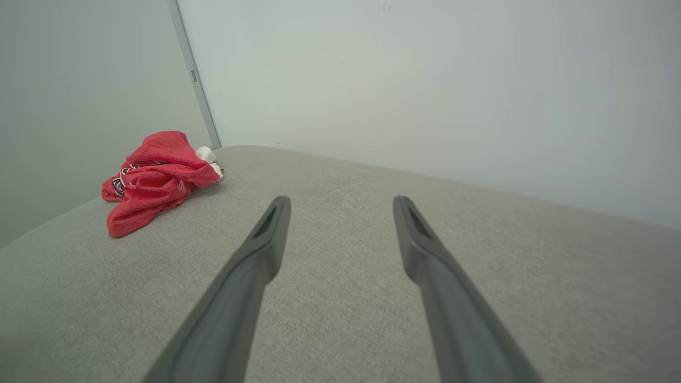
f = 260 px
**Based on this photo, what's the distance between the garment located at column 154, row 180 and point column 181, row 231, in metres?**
0.09 m.

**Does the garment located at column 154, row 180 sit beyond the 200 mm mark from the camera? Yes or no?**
Yes.

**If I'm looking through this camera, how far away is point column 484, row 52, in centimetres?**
42 cm.

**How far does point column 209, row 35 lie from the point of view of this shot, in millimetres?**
786 mm.

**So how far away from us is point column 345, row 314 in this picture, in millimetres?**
199 mm.

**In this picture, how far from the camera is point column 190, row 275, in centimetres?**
25 cm.

